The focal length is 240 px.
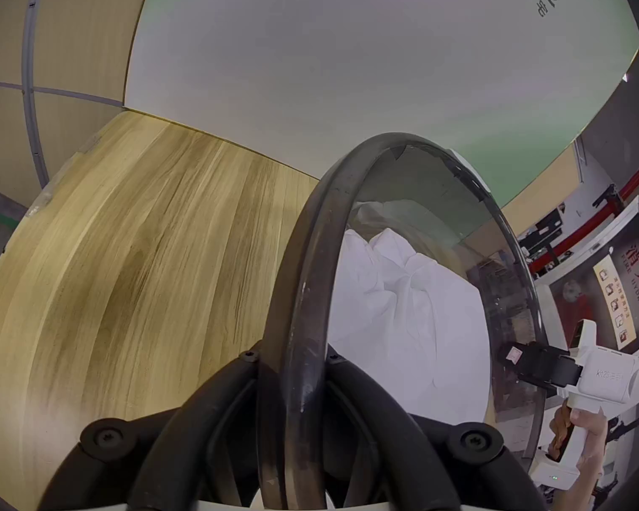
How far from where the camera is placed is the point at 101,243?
0.248 m

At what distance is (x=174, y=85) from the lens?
13.92 inches

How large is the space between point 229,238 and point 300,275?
0.321 meters

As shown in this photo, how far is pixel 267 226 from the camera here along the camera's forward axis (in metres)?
0.434

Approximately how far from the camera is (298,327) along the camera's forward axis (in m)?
0.082

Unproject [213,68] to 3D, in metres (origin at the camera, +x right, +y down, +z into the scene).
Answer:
(-0.200, -0.366, 0.344)

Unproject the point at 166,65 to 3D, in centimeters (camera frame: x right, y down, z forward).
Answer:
(-30.0, -38.2, 31.3)

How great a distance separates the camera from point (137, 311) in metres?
0.245

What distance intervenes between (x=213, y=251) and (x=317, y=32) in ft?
1.421

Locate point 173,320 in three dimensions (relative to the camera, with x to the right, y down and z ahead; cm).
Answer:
(-18.8, 8.8, 26.9)

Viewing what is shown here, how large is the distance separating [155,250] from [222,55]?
382 mm

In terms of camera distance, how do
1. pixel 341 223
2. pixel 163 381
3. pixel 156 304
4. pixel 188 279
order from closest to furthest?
pixel 341 223 → pixel 163 381 → pixel 156 304 → pixel 188 279

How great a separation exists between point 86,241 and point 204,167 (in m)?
0.265

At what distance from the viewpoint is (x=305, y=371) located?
0.250 ft

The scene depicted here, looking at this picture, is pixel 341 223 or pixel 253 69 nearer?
pixel 341 223

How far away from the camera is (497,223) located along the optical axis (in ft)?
0.838

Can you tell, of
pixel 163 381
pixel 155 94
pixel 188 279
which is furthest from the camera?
pixel 155 94

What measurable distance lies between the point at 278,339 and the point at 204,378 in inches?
9.81

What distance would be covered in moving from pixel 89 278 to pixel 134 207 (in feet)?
0.454

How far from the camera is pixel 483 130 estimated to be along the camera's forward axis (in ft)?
1.536

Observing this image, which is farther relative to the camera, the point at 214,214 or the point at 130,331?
the point at 214,214

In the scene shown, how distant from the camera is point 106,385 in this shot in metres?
0.179
